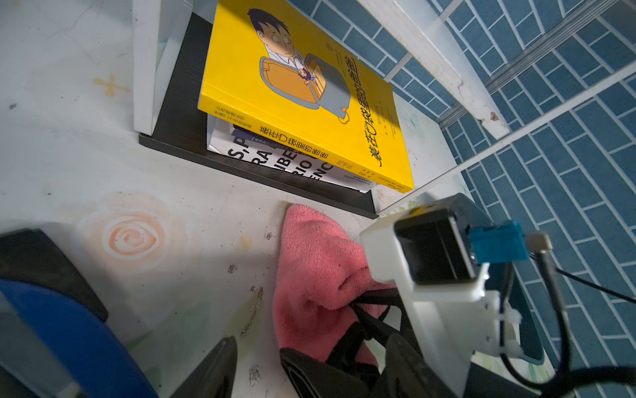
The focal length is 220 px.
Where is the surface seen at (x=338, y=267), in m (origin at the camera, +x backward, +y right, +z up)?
(-0.184, 0.023, -0.043)

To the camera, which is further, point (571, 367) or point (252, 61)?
point (252, 61)

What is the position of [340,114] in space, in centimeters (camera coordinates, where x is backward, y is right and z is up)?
(-20.3, 2.7, 8.4)

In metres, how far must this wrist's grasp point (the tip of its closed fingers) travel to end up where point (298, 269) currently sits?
0.089

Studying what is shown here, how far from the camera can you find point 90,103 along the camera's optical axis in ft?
0.571

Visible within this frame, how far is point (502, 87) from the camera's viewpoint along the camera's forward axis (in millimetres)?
663

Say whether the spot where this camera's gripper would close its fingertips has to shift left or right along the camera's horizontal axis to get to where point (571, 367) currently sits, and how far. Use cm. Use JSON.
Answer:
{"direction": "right", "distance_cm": 11.2}

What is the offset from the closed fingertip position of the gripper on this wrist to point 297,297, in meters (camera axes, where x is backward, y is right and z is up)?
(-0.081, -0.011, -0.012)

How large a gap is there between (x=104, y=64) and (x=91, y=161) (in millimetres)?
94

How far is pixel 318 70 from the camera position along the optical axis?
206mm

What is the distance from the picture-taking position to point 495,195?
2.147 ft

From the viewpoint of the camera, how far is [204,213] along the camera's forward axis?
0.190m

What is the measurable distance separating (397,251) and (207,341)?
143 millimetres

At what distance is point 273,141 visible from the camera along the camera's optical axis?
21.1cm

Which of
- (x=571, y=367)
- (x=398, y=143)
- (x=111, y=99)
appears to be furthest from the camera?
(x=398, y=143)

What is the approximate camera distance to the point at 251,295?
18.6cm

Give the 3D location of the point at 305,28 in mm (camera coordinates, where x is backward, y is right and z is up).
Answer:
(-215, -5, 167)

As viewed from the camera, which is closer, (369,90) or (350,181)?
(369,90)

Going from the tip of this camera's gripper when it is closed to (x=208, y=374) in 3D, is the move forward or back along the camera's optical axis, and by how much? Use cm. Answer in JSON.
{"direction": "back", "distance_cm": 2.5}

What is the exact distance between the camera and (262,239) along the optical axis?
212 millimetres

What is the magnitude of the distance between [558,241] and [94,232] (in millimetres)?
845

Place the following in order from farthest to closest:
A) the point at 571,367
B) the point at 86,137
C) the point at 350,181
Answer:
the point at 350,181, the point at 86,137, the point at 571,367

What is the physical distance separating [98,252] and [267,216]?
0.410 ft

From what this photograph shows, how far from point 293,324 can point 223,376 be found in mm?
107

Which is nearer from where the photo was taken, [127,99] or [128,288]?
[128,288]

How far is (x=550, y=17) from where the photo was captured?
55.9 cm

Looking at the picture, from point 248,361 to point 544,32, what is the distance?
957mm
